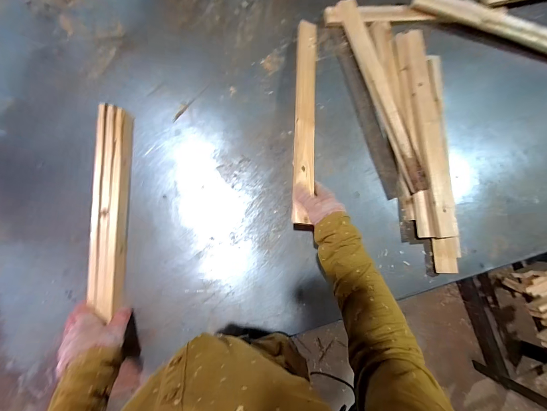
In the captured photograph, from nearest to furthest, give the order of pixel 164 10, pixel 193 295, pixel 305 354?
1. pixel 193 295
2. pixel 164 10
3. pixel 305 354

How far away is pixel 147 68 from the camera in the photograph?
551 millimetres

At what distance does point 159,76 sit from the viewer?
554 mm

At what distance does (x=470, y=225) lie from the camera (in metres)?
0.585

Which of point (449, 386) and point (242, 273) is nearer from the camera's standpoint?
point (242, 273)

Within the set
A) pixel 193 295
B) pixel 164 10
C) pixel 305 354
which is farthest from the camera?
pixel 305 354

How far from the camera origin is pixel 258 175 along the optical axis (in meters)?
0.549

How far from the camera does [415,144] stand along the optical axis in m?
0.558

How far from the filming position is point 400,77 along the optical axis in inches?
23.15

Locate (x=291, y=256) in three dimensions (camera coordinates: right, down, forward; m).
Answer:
(0.039, 0.109, 0.529)

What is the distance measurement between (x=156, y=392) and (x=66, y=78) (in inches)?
24.69

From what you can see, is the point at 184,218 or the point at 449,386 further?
the point at 449,386

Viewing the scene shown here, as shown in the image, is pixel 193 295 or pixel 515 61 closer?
pixel 193 295

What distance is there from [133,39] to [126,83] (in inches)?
4.05

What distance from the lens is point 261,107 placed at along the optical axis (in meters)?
0.566

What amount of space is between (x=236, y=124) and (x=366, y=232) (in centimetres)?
38.5

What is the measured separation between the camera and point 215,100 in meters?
0.558

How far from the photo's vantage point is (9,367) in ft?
1.487

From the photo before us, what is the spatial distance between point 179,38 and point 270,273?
0.568 meters

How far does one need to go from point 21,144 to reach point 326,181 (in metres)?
0.636

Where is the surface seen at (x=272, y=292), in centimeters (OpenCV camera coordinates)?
(-0.3, 18.5, 51.8)

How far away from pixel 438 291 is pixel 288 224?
3.880 feet

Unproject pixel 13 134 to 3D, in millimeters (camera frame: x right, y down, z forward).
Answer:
(-522, -142, 491)
